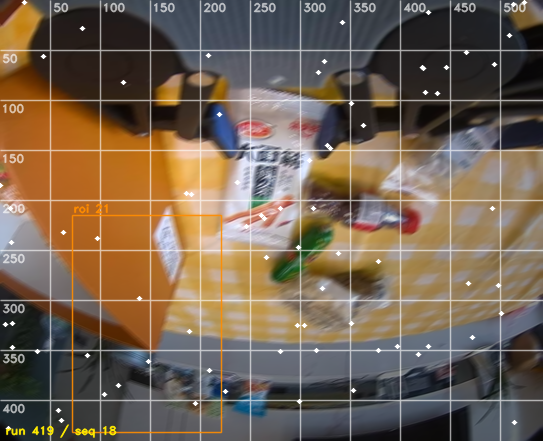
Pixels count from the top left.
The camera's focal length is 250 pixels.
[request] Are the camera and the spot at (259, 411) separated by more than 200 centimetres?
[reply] no
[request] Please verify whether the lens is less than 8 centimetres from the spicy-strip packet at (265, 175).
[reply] no
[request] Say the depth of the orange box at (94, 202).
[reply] The depth is 9.7 centimetres.
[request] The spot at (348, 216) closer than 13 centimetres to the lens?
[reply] no
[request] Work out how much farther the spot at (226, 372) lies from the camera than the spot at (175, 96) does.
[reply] The spot at (226, 372) is 106.6 centimetres farther back.
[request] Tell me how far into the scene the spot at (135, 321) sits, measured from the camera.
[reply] 13.9 centimetres or so.
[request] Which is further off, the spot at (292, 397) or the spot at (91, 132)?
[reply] The spot at (292, 397) is deeper.
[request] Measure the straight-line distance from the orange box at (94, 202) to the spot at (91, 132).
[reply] Roughly 3.2 centimetres in a straight line.
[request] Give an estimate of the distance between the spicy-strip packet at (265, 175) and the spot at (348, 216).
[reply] Best guess: 6.7 centimetres.
